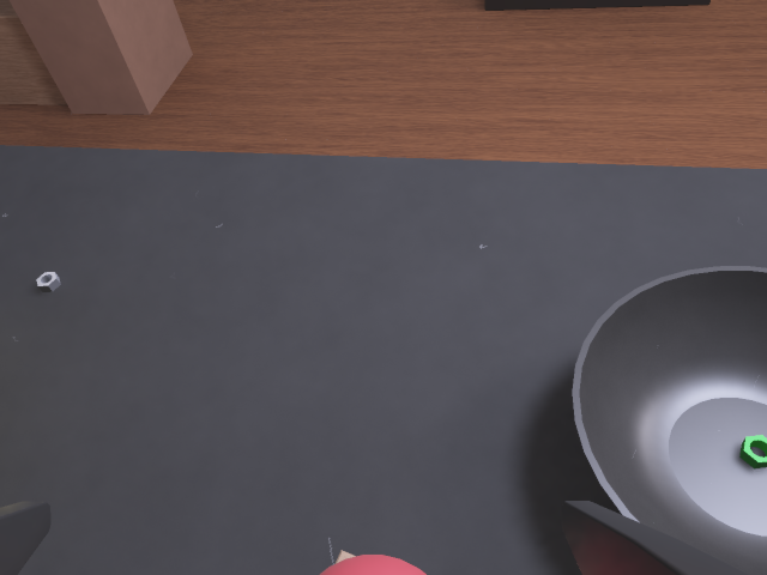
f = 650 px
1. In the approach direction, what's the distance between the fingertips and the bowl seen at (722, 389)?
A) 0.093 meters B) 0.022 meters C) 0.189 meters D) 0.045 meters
C
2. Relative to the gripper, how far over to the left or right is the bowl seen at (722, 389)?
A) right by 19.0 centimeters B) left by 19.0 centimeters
A
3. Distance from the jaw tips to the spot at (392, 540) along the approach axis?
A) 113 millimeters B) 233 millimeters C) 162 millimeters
C
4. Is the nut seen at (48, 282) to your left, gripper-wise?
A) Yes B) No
A
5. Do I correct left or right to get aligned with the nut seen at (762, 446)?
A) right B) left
A
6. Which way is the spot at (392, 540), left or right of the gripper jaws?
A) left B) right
B
